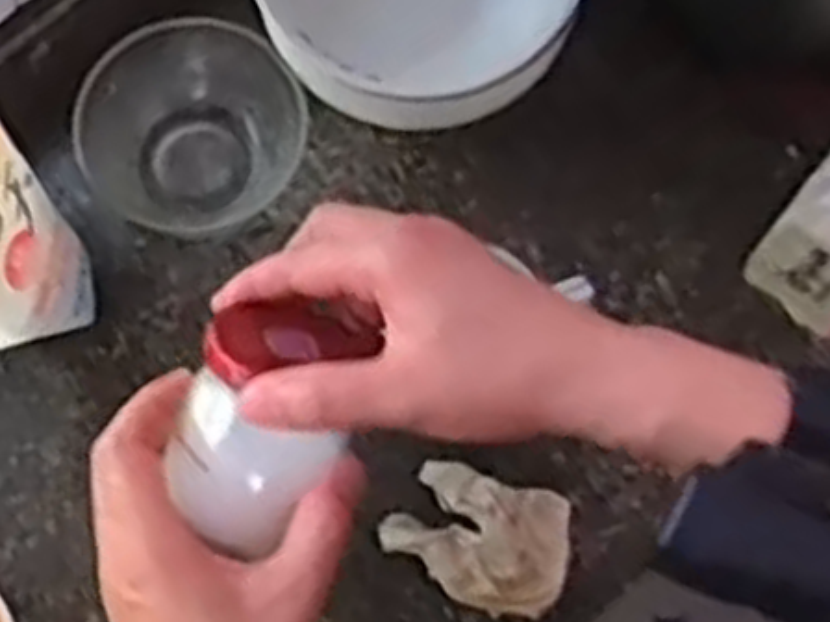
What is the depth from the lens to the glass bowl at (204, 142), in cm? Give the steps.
Opposite edges: (71, 127), (309, 127)
Actual size across the view: about 13.2 cm
Size in pixels = 309 - 71 = 238 px
Focal length: about 1420 px
Depth = focal length * actual size / size in pixels = 1420 * 13.2 / 238 = 78.8 cm
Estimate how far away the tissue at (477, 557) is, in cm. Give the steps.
Opposite edges: (376, 526), (565, 584)
Actual size across the view: about 10.3 cm
Size in pixels = sqrt((565 - 376)^2 + (584 - 526)^2) = 198 px
Depth = focal length * actual size / size in pixels = 1420 * 10.3 / 198 = 73.9 cm
